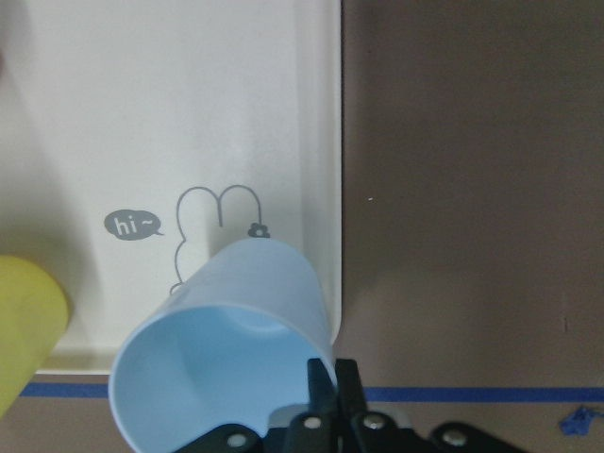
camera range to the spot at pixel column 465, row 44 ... 18.9cm
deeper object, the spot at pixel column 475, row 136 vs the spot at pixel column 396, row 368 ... the spot at pixel column 396, row 368
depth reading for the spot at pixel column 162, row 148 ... 20.7cm
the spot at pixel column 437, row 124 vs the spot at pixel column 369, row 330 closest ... the spot at pixel column 437, row 124
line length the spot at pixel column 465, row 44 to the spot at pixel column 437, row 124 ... 3.5cm
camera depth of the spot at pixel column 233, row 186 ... 21.1cm
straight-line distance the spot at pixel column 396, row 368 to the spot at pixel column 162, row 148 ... 16.9cm
